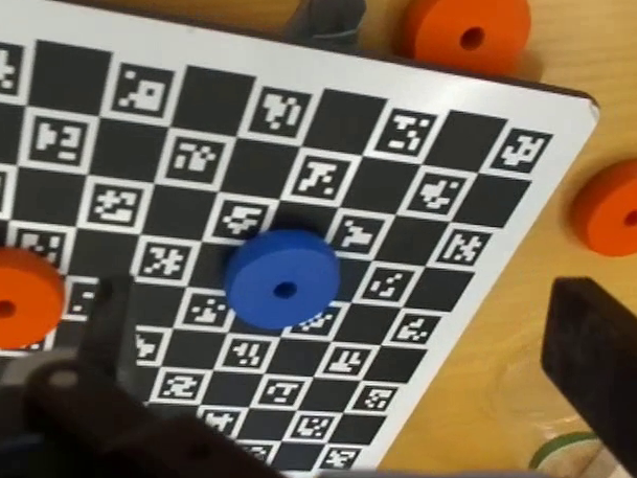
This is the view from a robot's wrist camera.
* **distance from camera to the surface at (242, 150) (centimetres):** 22.3
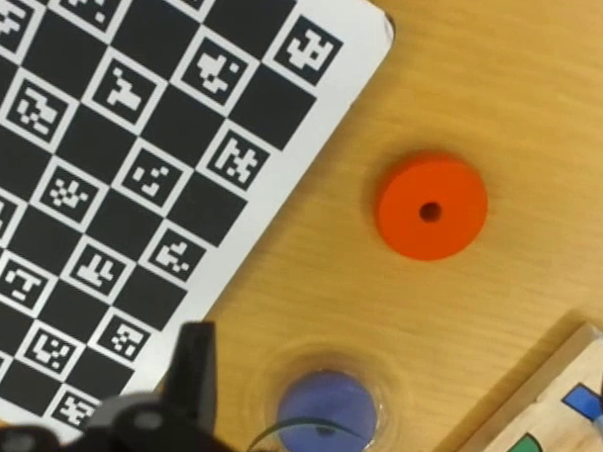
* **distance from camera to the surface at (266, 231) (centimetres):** 25.4
